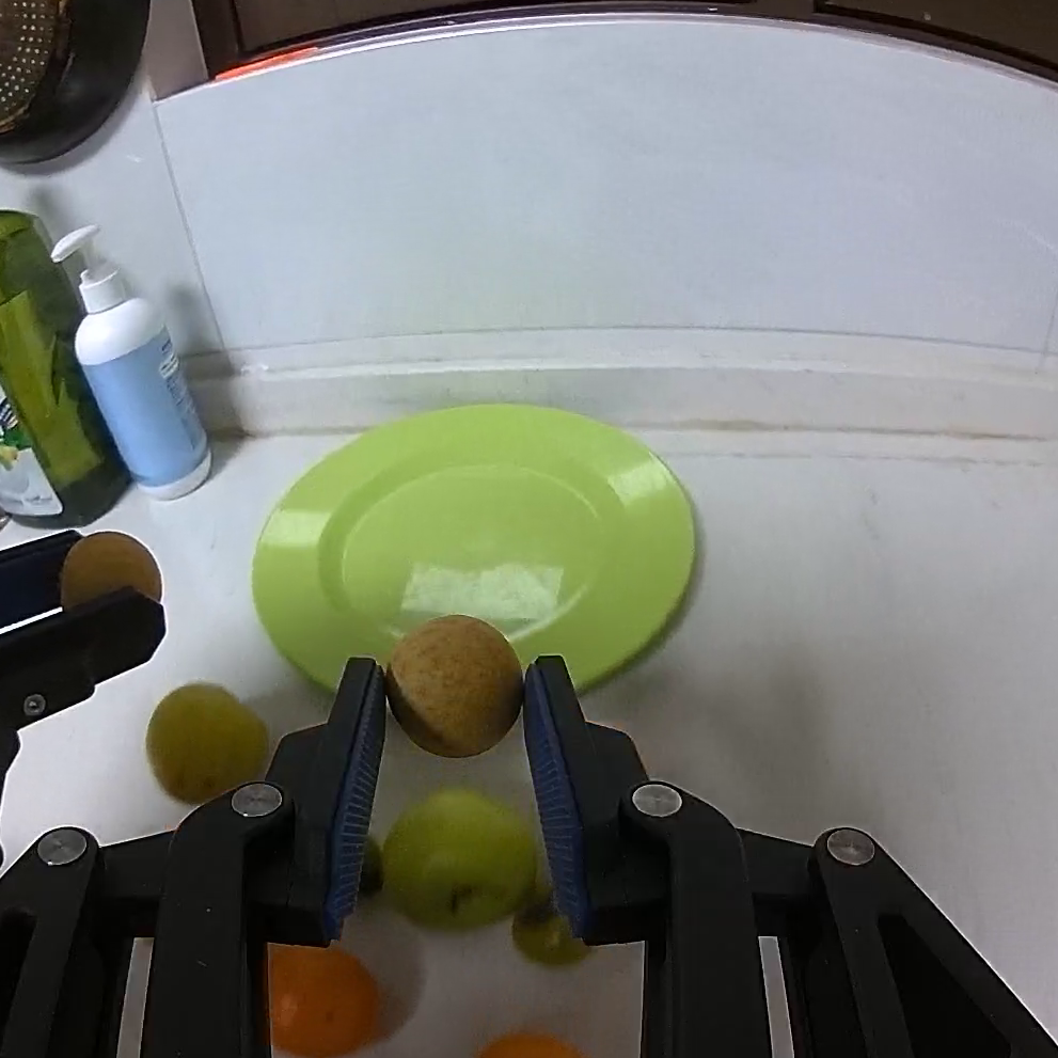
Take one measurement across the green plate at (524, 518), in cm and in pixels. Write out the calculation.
Real size ≈ 21.9 cm
Edge pixels: (257, 546), (694, 546)
Apparent size = 694 - 257 = 437 px
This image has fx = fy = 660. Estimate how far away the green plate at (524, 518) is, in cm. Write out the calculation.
Distance = focal length × real size / apparent size = 660 × 21.9 / 437 = 33.1 cm
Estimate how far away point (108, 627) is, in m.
0.12
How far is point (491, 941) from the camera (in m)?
0.18
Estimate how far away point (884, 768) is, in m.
0.20
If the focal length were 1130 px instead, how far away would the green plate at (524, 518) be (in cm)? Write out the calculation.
Distance = focal length × real size / apparent size = 1130 × 21.9 / 437 = 56.6 cm
